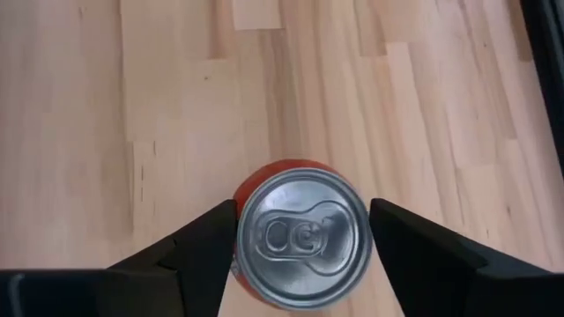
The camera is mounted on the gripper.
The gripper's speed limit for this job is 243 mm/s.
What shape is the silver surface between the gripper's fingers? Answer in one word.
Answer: round
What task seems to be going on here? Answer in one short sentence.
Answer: The gripper seems to be grasping a drink can on a wooden surface.
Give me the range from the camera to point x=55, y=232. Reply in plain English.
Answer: I'd say 8.1in.
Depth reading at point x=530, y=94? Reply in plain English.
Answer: It's roughly 10.9in from the lens.
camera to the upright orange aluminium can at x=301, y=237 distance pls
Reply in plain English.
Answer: Maybe 4.3in.
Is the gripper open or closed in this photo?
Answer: open around an object
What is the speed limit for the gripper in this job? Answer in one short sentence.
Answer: The gripper's speed limit is 243 mm/s.
